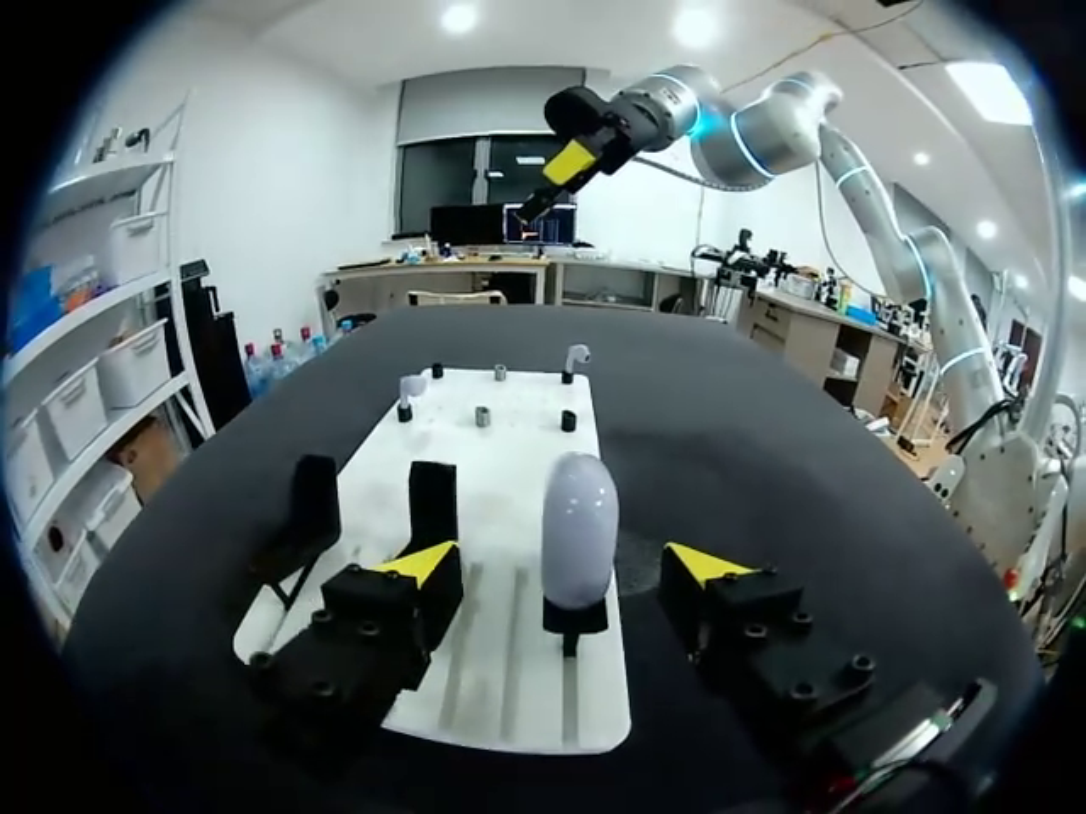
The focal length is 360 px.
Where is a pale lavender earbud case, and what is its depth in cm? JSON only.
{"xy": [577, 524], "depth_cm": 9.8}
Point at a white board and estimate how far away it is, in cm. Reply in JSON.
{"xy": [511, 492], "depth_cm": 18.8}
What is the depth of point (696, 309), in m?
2.321
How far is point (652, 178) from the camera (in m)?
2.166
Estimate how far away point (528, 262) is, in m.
2.056
